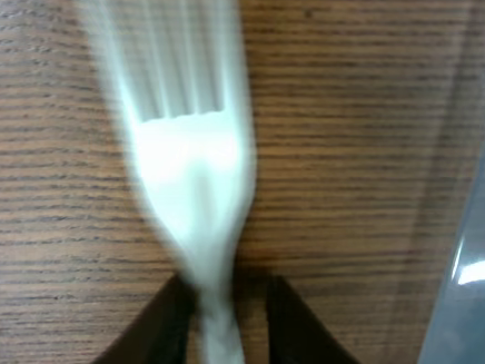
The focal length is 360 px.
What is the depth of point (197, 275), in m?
0.094
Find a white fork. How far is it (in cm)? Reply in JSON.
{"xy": [161, 15], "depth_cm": 7.4}
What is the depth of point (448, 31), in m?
0.079
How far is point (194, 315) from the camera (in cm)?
10.0
